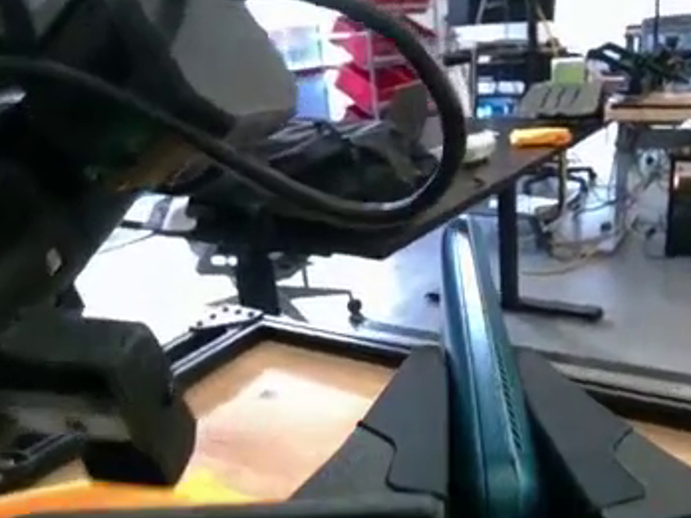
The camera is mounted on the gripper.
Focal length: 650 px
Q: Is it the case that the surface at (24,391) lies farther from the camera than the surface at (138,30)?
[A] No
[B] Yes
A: [A]
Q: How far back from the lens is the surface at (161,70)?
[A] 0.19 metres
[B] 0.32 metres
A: [A]
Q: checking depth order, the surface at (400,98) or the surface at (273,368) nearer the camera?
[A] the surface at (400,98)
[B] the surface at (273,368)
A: [B]
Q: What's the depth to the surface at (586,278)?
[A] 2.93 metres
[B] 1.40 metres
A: [A]
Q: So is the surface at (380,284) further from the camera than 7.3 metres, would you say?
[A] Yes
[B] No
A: [B]
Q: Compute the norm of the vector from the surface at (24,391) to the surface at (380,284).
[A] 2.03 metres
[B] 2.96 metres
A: [B]
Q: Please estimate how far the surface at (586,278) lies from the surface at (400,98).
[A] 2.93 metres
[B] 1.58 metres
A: [B]
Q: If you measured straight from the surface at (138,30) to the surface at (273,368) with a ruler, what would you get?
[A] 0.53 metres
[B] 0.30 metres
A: [A]
